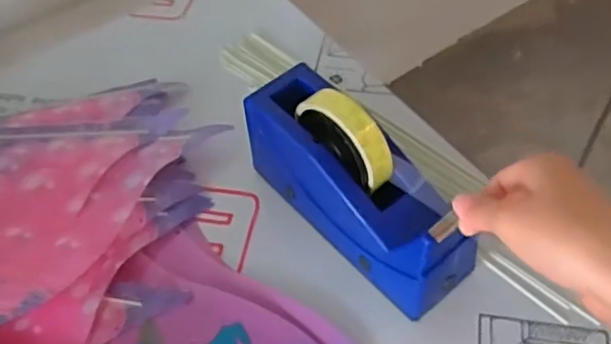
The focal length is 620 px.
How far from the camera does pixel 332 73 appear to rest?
0.650 metres

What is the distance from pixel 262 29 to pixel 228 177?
19.3 cm

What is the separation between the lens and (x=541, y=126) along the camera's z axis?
4.081 feet

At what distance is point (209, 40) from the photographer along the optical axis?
27.07 inches

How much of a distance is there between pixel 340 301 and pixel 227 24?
0.357 m

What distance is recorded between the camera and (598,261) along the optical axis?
0.278 metres

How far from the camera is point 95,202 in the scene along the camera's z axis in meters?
0.526

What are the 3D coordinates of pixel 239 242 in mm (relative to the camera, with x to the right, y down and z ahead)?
(-57, 61, 533)

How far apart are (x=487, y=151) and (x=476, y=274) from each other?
80.2cm

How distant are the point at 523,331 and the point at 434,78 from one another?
91.6cm

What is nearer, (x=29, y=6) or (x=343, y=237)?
(x=343, y=237)

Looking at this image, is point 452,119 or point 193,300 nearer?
point 193,300

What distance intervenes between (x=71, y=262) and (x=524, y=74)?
1.081 meters

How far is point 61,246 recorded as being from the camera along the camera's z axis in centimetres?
49.4

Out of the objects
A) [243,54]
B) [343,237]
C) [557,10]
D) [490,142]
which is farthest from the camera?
[557,10]

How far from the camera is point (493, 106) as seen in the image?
1270 mm

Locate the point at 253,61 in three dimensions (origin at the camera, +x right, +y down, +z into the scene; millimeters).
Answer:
(-55, -117, 660)

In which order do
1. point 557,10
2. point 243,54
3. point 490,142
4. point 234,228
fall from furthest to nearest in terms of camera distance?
1. point 557,10
2. point 490,142
3. point 243,54
4. point 234,228

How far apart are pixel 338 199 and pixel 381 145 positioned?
5.4 centimetres

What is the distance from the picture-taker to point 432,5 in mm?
1334

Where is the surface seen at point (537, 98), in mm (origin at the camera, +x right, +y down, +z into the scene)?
(478, -152, 1278)

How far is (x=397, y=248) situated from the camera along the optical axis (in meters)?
0.439

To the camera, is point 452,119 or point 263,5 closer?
point 263,5
